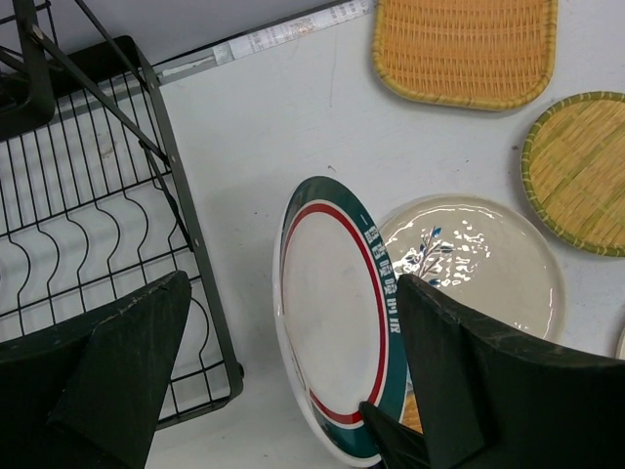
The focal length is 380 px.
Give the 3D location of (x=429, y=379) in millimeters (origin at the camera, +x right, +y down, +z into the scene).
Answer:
(36, 41, 110)

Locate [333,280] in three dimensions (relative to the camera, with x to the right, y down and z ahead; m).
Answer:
(0.022, 0.034, 0.305)

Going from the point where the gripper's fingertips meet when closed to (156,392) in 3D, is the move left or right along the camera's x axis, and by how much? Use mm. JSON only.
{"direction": "left", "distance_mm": 41}

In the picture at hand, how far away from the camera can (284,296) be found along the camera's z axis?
23.5cm

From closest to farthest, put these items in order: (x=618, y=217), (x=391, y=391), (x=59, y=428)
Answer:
(x=59, y=428) < (x=391, y=391) < (x=618, y=217)

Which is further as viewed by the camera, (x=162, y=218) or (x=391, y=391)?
(x=162, y=218)

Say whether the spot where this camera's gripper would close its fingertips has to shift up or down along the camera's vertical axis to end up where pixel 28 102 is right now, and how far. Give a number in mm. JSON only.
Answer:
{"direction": "up", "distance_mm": 88}

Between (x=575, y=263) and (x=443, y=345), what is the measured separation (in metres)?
0.393

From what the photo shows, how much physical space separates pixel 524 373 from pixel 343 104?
1.384ft

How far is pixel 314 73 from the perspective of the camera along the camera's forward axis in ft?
1.482

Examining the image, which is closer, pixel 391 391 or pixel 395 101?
pixel 391 391

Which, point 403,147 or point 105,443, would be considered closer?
point 105,443

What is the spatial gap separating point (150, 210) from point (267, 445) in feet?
0.919

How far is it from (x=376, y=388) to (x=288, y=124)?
11.74 inches

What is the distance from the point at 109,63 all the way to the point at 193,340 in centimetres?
33.1

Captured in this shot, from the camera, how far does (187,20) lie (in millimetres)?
436

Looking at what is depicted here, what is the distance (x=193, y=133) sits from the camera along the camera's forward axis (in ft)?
1.469

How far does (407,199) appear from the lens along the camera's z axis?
16.60 inches

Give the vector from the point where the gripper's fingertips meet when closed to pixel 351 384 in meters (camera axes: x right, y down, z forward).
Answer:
(0.039, 0.091, 0.131)

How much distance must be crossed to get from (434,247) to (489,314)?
87 millimetres

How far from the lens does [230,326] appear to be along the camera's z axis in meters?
0.409

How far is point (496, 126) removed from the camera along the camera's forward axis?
0.429m

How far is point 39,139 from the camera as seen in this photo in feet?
1.493

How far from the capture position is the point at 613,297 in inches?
15.46

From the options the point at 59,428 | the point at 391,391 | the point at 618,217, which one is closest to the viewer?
the point at 59,428

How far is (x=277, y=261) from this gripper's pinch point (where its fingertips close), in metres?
0.061

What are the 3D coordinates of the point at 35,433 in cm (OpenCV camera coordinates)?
(-4.8, 3.5, 6.8)
